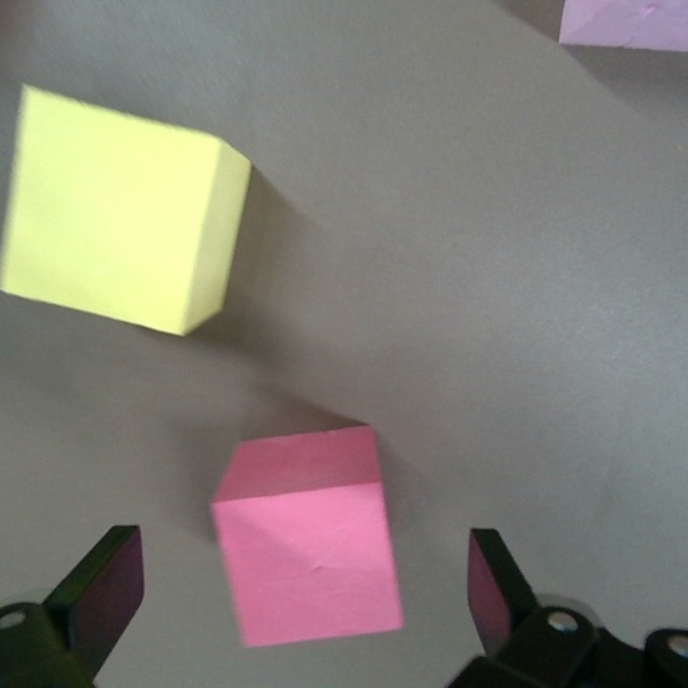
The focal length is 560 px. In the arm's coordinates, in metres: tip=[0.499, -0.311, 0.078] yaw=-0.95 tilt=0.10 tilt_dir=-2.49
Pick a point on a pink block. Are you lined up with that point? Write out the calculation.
Pink block: at (298, 509)
Spot straight below the gripper: (309, 515)
Offset right in the image ≈ -0.005 m
Offset up in the image ≈ 0.002 m
Image right, in the arm's axes = (cos(yaw), sin(yaw)) = (cos(-0.95), sin(-0.95)) = (0.582, -0.813)
Image up, in the arm's axes = (-sin(yaw), cos(yaw)) = (0.813, 0.582)
Move = offset right × image right + offset up × image up = -0.005 × (0.582, -0.813) + 0.002 × (0.813, 0.582) = (-0.001, 0.005) m
Goal = tip + move = (0.499, -0.311) + (-0.001, 0.005) = (0.498, -0.306) m
Length of the move = √((-0.001)² + 0.005²) = 0.005 m
Lined up (within 0.02 m)? 0.005 < 0.02, so yes
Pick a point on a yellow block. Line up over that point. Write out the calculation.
Yellow block: at (123, 215)
Spot straight below the gripper: (309, 515)
Offset right in the image ≈ -0.054 m
Offset up in the image ≈ 0.102 m
Image right, in the arm's axes = (cos(yaw), sin(yaw)) = (cos(-0.95), sin(-0.95)) = (0.582, -0.813)
Image up, in the arm's axes = (-sin(yaw), cos(yaw)) = (0.813, 0.582)
Move = offset right × image right + offset up × image up = -0.054 × (0.582, -0.813) + 0.102 × (0.813, 0.582) = (0.051, 0.103) m
Goal = tip + move = (0.499, -0.311) + (0.051, 0.103) = (0.550, -0.208) m
Length of the move = √(0.051² + 0.103²) = 0.115 m
Lined up before the move (within 0.02 m)? 0.115 ≥ 0.02, so no
